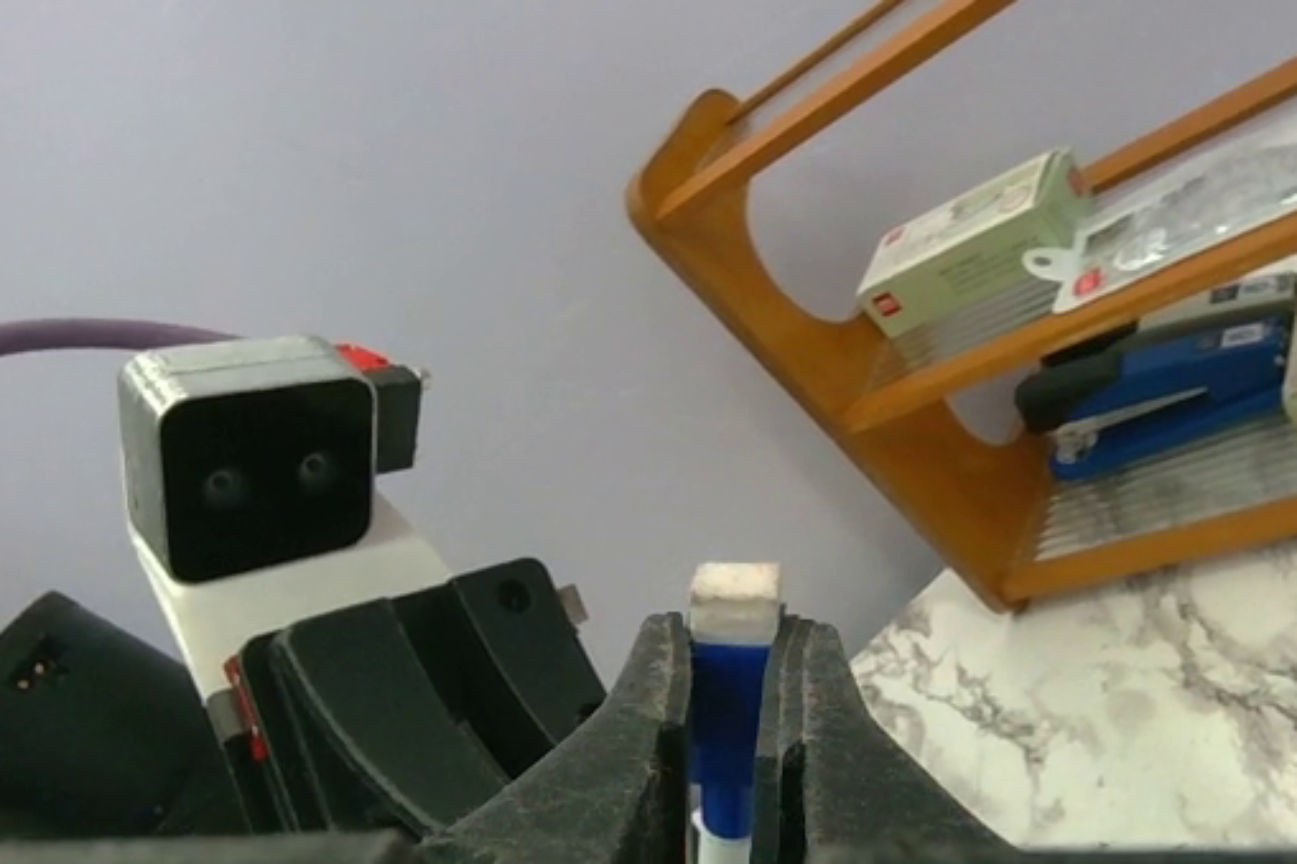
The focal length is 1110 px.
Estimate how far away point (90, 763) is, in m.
0.248
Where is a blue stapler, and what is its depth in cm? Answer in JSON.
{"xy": [1160, 391], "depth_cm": 58.8}
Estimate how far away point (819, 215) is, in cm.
64.7
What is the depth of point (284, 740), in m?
0.196
